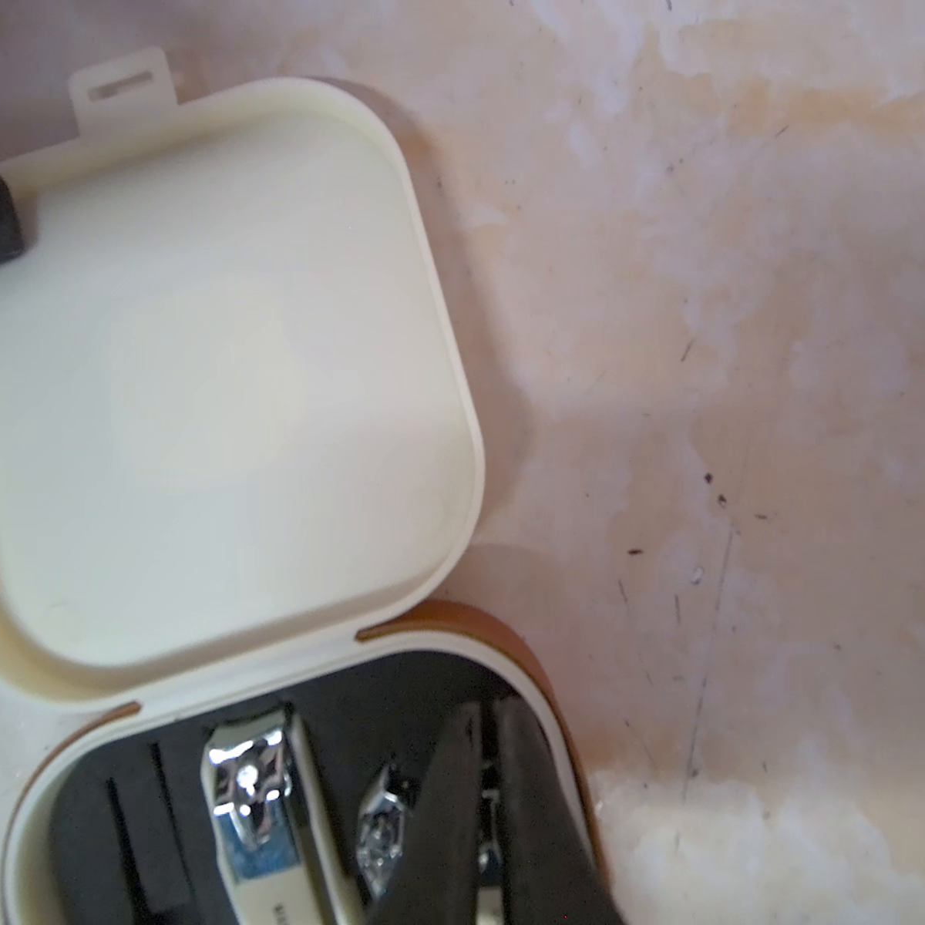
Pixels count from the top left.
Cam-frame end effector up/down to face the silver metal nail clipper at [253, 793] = down
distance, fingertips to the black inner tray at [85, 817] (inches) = 3.4
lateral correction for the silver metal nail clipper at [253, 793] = left
